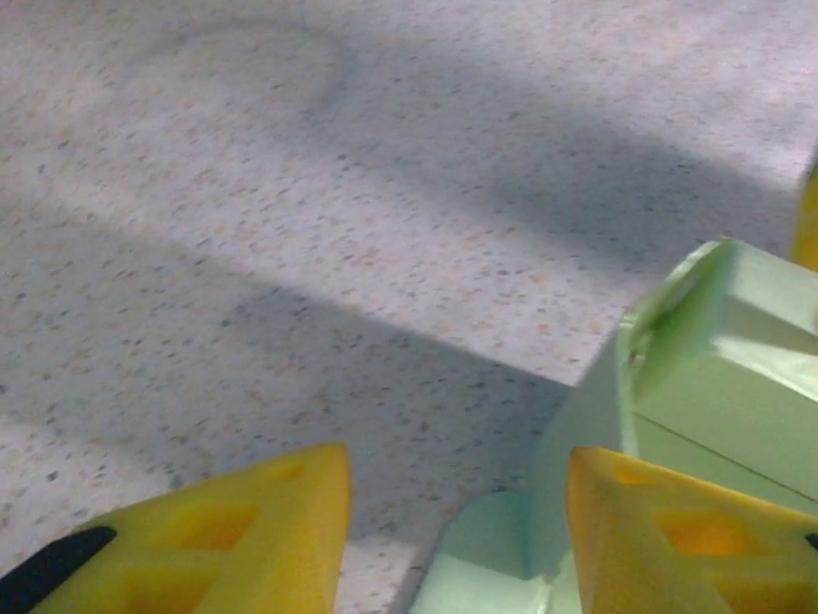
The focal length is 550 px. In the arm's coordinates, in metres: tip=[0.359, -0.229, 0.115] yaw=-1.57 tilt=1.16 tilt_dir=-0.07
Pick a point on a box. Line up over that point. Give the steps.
Box: pixel (745, 389)
Going straight down, the gripper lands at: (408, 585)
Offset right in the picture ~ 0.069 m
Offset up in the picture ~ 0.028 m
Picture right, in the arm's axes = (cos(yaw), sin(yaw)) = (cos(-1.57), sin(-1.57)) = (0.001, -1.000)
Picture up, in the arm's axes = (-sin(yaw), cos(yaw)) = (1.000, 0.001)
Move = offset right * picture right + offset up * picture up = 0.069 * (0.001, -1.000) + 0.028 * (1.000, 0.001) = (0.028, -0.069) m
Goal = tip + move = (0.359, -0.229) + (0.028, -0.069) = (0.387, -0.298) m
Length of the move = sqrt(0.028**2 + (-0.069)**2) = 0.074 m
Lined up already (within 0.02 m)? 0.074 >= 0.02, so no
